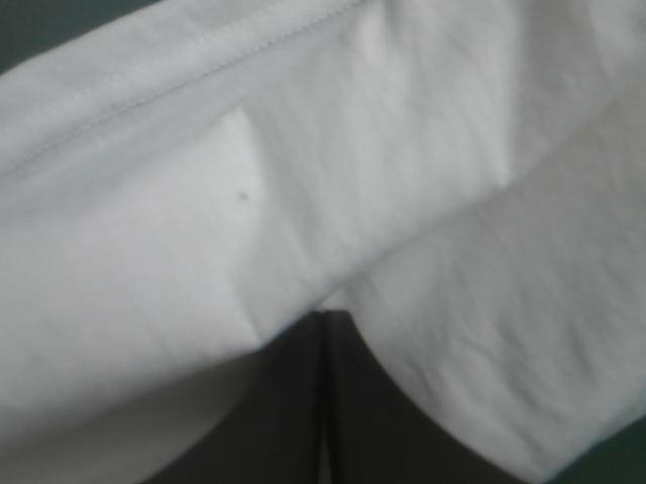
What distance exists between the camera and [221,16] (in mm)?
116

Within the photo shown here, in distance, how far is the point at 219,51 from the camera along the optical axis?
0.377ft

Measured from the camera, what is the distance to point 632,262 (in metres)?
0.13

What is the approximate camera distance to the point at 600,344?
0.13m

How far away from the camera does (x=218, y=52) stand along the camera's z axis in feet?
0.38

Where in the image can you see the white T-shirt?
[302,171]

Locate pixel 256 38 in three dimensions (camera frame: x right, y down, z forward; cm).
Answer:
(-1.5, -4.2, 11.8)

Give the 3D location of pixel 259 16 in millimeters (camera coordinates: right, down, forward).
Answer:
(-14, -47, 118)

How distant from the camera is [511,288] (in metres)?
0.13

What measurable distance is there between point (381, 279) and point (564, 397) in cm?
5.7

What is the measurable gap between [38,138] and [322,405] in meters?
0.08

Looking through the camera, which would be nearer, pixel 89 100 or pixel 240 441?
pixel 240 441

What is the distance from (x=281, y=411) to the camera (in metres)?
0.08

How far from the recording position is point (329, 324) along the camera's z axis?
0.353 feet

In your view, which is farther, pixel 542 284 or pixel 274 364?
pixel 542 284

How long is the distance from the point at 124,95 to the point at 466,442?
11.4 cm

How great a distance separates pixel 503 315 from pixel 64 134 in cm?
11.0
